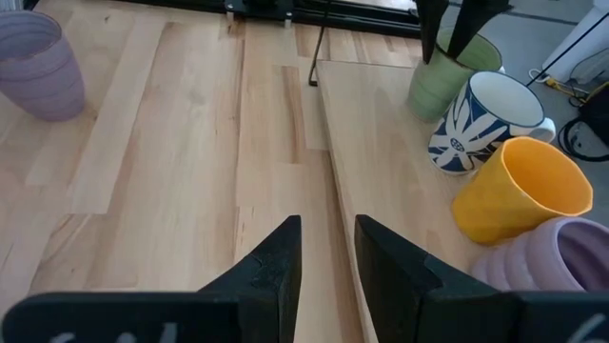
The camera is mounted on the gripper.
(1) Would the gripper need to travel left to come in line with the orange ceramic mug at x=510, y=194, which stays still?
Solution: Nope
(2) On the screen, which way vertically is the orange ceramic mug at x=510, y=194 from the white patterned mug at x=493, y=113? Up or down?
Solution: down
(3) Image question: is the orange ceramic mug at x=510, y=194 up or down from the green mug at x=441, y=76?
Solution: down
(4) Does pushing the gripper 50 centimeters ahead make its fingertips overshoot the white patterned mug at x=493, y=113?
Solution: Yep
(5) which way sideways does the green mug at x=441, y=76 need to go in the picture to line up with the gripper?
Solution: left
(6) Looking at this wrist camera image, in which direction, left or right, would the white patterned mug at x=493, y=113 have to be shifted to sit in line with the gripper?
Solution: left
